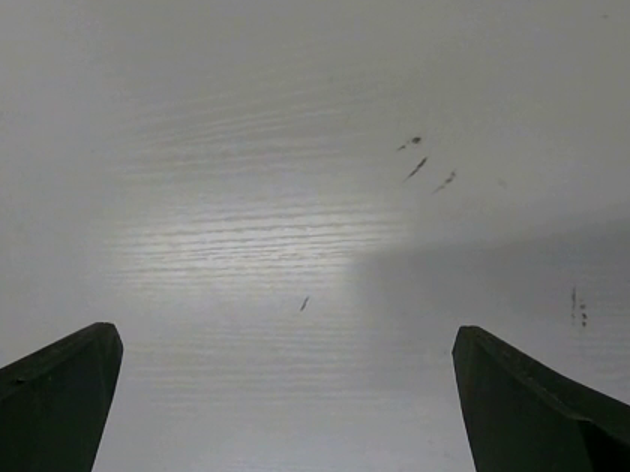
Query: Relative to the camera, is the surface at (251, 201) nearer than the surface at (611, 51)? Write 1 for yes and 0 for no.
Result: 0
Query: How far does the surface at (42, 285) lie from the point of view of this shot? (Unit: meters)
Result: 0.317 m
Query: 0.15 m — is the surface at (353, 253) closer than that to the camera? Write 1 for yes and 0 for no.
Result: 0
